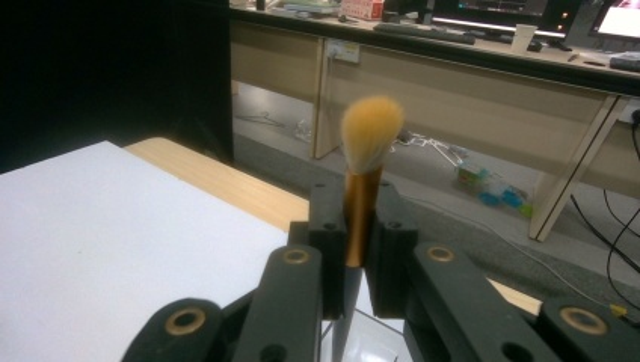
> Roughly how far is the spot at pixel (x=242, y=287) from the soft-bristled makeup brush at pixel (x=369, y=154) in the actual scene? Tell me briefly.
Roughly 11.6 inches in a straight line.
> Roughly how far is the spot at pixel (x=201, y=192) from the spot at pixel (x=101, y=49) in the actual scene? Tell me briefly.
Roughly 29.6 inches in a straight line.
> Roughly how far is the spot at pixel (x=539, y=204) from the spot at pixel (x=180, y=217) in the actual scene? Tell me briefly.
Roughly 64.7 inches in a straight line.
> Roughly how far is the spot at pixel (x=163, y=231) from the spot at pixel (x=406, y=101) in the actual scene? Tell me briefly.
Roughly 54.3 inches in a straight line.
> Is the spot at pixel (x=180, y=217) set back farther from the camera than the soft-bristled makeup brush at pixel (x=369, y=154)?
Yes.
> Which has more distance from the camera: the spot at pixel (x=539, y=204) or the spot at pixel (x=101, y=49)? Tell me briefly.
The spot at pixel (x=539, y=204) is the farther one.
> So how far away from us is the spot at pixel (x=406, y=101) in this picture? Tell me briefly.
61.2 inches, roughly.
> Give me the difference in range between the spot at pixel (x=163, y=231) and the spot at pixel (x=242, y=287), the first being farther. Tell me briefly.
2.3 inches.
